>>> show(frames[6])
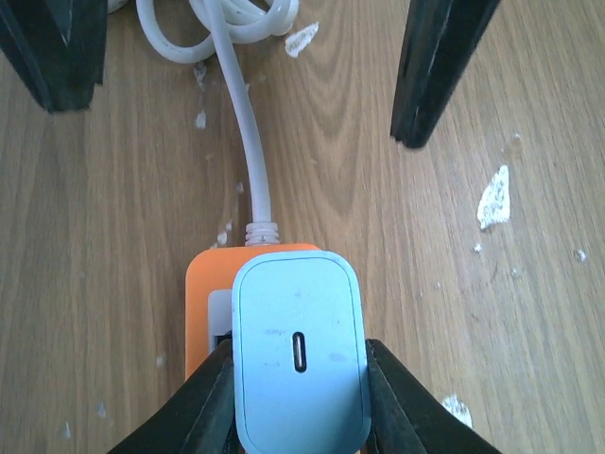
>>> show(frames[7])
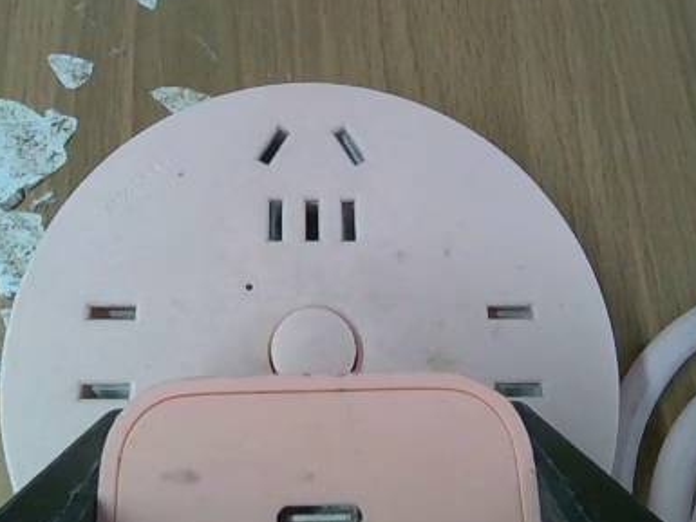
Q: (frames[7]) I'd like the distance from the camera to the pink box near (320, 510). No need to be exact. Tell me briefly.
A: Around 0.07m.
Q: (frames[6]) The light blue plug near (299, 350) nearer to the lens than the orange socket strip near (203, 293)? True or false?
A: true
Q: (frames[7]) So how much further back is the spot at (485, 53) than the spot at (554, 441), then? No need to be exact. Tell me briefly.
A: Just about 0.09m.
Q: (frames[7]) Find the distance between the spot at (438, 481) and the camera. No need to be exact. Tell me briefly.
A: Its depth is about 0.07m.
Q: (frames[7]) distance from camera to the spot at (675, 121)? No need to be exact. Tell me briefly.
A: Close to 0.17m.
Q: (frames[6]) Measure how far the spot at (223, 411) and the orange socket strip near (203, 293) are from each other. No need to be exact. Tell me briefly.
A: My estimate is 0.06m.
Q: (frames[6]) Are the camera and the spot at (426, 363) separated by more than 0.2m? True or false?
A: false
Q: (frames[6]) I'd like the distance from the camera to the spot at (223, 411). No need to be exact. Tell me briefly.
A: Around 0.07m.
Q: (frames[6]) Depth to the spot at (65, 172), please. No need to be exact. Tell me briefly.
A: Maybe 0.17m.
